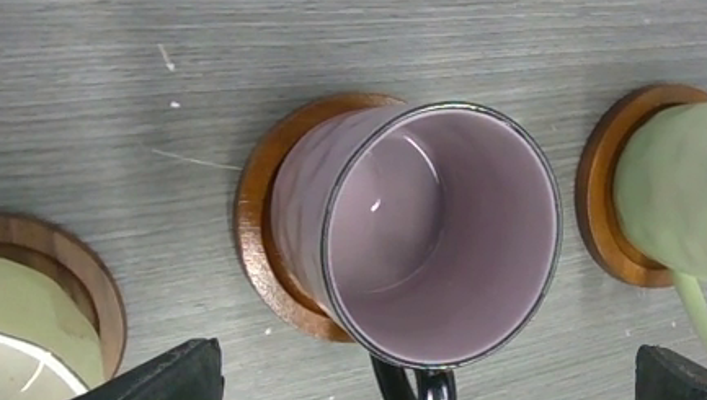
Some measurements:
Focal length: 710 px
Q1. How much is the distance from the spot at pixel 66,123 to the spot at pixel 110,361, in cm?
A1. approximately 9.3 cm

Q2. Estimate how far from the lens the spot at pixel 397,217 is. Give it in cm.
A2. approximately 31.6 cm

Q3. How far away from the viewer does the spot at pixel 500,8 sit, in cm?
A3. approximately 33.1 cm

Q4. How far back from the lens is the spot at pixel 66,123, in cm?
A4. approximately 27.9 cm

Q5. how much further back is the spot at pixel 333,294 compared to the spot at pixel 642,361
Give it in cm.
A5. approximately 8.5 cm

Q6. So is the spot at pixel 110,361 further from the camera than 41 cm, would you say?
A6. no

